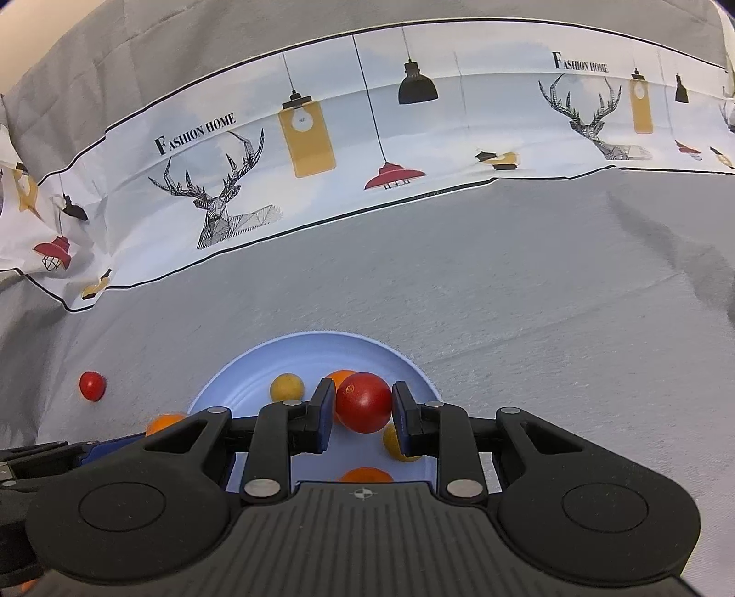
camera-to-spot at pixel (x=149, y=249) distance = 44.1 cm.
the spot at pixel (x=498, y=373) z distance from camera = 23.9 cm.
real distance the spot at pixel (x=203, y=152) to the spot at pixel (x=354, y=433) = 44.6 cm.
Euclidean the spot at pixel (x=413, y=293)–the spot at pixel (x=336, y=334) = 8.4 cm.
